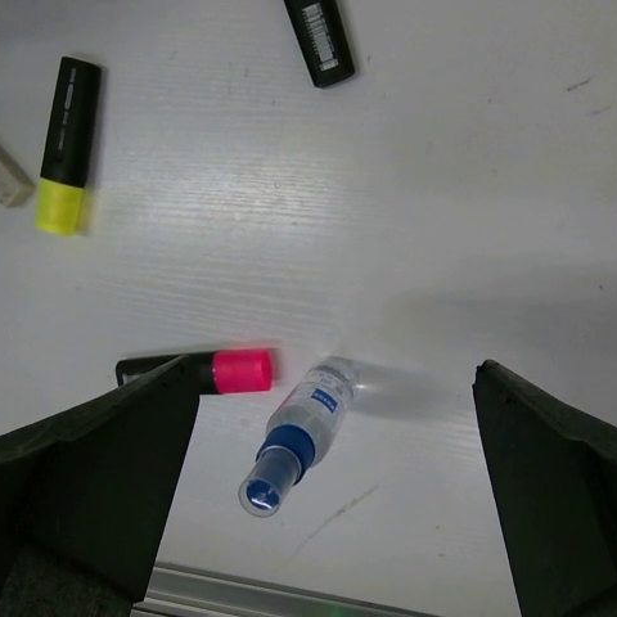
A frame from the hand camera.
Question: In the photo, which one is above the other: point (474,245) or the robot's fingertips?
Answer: point (474,245)

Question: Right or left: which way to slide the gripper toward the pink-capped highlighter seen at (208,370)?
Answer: left

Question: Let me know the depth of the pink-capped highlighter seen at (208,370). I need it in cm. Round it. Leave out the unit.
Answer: 31

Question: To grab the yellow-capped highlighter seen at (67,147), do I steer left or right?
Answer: left

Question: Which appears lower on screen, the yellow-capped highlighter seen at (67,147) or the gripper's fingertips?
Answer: the gripper's fingertips

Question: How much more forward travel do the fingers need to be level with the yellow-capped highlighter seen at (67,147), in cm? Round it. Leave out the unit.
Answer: 18

